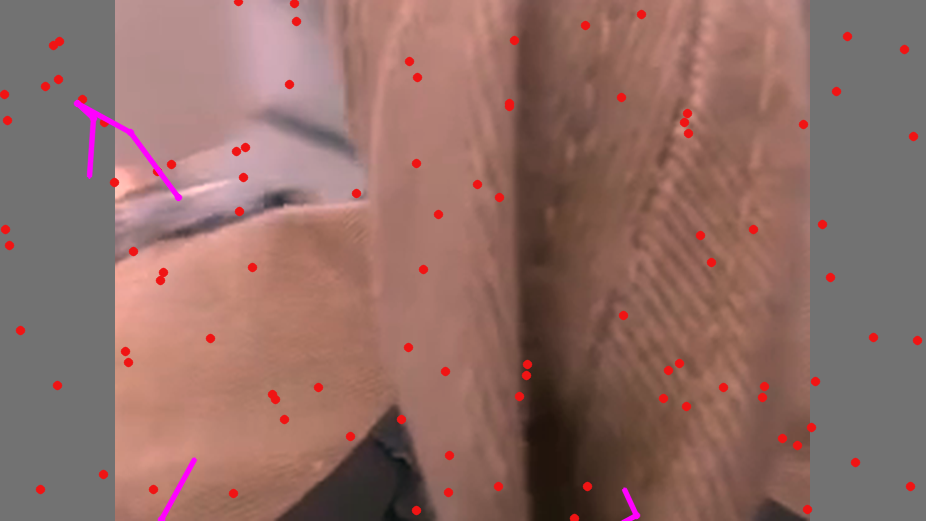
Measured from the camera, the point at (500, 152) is 6.4 cm away.
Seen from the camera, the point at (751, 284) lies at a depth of 6.4 cm.
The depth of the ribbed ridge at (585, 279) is 6.6 cm.
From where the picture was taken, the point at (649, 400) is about 6.3 cm away.
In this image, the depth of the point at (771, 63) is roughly 6.6 cm.
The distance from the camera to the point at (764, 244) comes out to 6.5 cm.
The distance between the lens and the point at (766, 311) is 6.4 cm.
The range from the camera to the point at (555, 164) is 6.6 cm.
